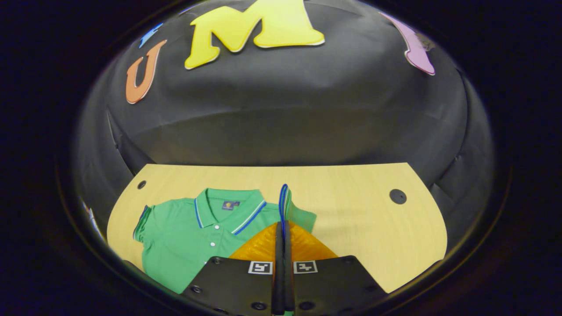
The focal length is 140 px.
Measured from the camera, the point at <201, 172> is 40.9 cm away.
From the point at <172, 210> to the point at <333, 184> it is 42.4 cm.
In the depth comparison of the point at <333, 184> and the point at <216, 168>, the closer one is the point at <333, 184>.
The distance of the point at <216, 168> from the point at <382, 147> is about 51.6 cm.
